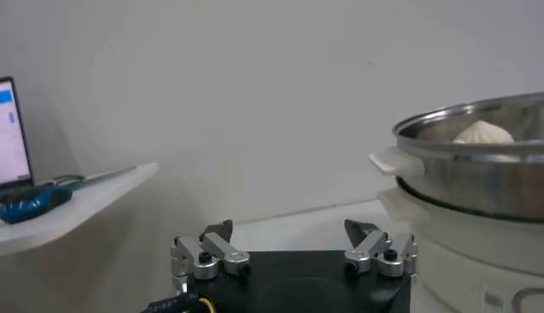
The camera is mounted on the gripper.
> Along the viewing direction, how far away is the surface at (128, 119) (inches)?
The depth is 26.7 in.
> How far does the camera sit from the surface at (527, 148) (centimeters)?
It's 22.8 cm away.
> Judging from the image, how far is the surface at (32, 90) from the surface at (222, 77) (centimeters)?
I get 46.6 cm.
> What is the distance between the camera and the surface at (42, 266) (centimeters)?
79.2 cm.
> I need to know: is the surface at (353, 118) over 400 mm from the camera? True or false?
True
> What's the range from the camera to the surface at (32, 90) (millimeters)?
Close to 669 mm.
